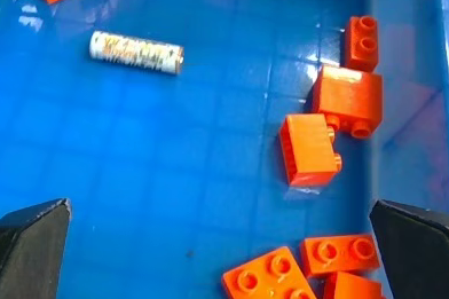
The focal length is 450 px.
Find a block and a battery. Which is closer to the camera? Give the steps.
Block: pixel (269, 291), depth ≈ 17.3 cm
Battery: pixel (109, 47), depth ≈ 22.0 cm
Depths: 17.3 < 22.0
Closer: block
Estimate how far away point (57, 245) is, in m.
0.09
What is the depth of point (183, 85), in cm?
22.4
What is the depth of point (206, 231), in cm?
19.3
